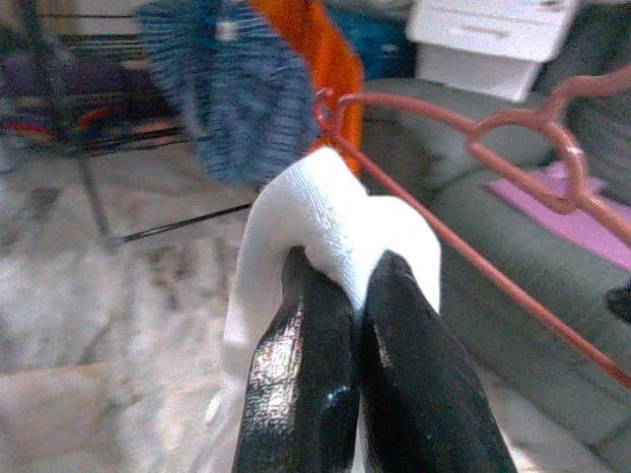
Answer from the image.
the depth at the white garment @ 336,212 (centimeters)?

Around 7.1cm

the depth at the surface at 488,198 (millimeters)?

Around 877mm

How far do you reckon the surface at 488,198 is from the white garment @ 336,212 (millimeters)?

Around 890mm

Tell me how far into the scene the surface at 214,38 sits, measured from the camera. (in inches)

Around 31.0in

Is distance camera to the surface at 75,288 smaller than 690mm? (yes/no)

No

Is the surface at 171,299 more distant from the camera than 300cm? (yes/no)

No

